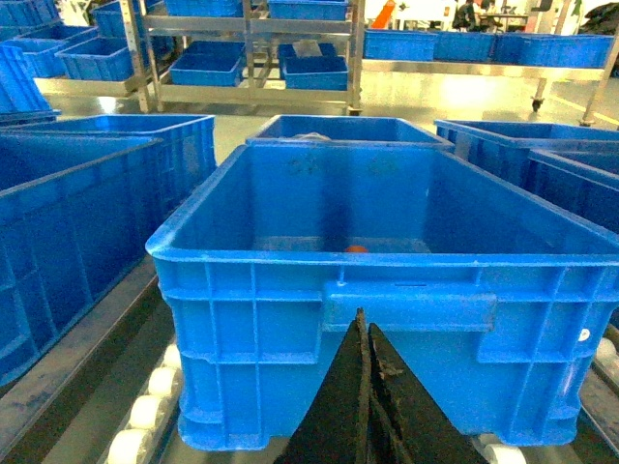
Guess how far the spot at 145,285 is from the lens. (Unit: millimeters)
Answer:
roughly 471 mm
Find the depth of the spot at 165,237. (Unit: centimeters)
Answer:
roughly 25 cm
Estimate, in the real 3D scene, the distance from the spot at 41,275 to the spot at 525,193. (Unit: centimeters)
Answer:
roughly 47 cm
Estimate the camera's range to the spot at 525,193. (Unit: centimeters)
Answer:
roughly 37 cm
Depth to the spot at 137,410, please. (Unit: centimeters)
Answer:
roughly 32 cm
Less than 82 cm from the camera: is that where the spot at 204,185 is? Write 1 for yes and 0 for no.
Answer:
1
